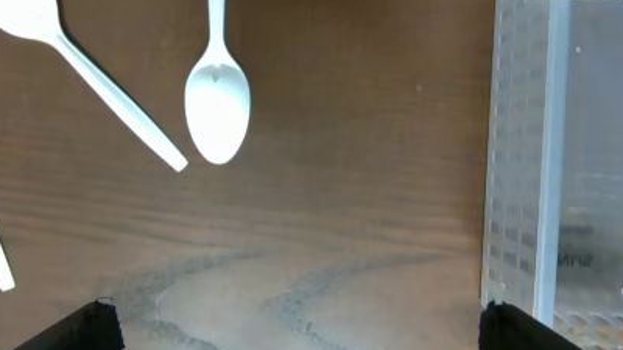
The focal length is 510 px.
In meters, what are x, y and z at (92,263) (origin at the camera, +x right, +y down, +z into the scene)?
(-0.127, 0.051, 0.290)

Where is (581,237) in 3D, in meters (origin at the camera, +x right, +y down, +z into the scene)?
(0.164, 0.038, 0.314)

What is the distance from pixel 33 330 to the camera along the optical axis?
0.289m

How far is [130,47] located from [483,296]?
0.838ft

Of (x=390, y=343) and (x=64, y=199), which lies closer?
(x=64, y=199)

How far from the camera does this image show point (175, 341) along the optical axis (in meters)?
0.296

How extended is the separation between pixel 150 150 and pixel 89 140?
0.115 feet

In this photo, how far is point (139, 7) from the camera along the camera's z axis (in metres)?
0.285

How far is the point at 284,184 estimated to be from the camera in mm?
297

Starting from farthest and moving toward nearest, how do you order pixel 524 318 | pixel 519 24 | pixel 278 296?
pixel 278 296, pixel 519 24, pixel 524 318

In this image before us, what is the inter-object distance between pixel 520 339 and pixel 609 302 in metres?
0.283

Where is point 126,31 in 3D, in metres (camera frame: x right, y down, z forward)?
(-0.107, -0.083, 0.285)

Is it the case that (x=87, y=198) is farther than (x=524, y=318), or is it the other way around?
(x=87, y=198)

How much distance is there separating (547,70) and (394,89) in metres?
0.098

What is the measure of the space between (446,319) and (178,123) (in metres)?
0.197

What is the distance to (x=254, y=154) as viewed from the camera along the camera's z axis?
0.295 meters

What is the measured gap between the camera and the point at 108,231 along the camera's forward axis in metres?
0.290

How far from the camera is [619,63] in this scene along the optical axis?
31.0cm

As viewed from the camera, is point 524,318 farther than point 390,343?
No

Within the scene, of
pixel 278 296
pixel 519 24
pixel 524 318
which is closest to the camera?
pixel 524 318

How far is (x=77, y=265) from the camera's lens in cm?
28.9

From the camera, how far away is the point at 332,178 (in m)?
0.300

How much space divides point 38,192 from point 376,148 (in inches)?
7.77
